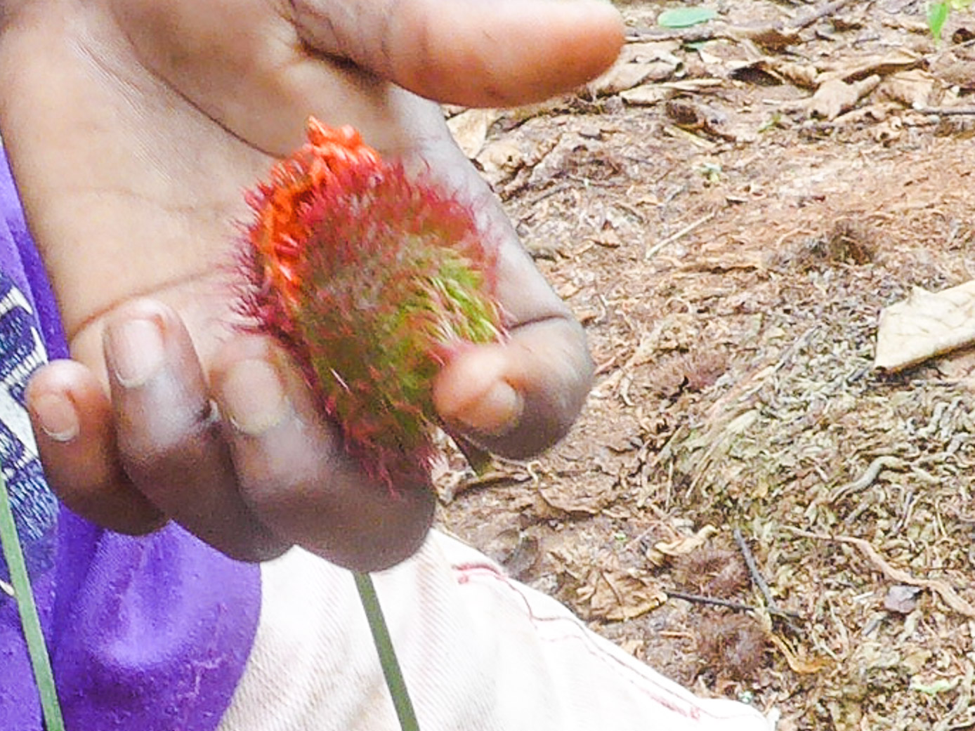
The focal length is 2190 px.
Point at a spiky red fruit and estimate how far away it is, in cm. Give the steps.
Position in the image: (367, 289)
Edges: (312, 119), (422, 480)
Apparent size = sqrt((422 - 312)^2 + (480 - 119)^2) = 377 px
Physical size ≈ 5.3 cm
Distance = focal length * physical size / apparent size = 2190 * 5.3 / 377 = 30.8 cm
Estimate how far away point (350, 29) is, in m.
0.334
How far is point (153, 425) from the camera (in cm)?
30.8
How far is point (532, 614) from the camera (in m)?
0.435
